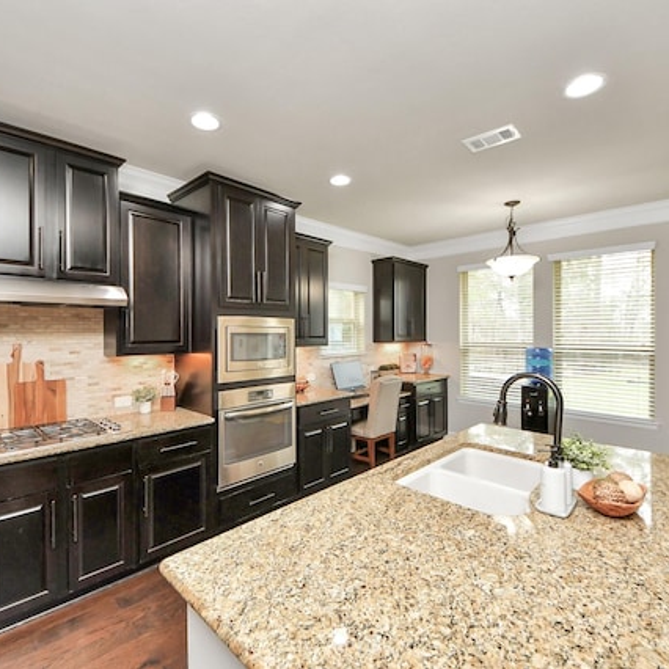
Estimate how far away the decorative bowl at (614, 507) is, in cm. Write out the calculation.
Edge pixels: (577, 490), (639, 509)
True size ≈ 20.4 cm
Apparent size = √((639 - 577)² + (509 - 490)²) = 65 px
Focal length ≈ 400 px
Depth = focal length × true size / apparent size = 400 × 20.4 / 65 = 125.5 cm
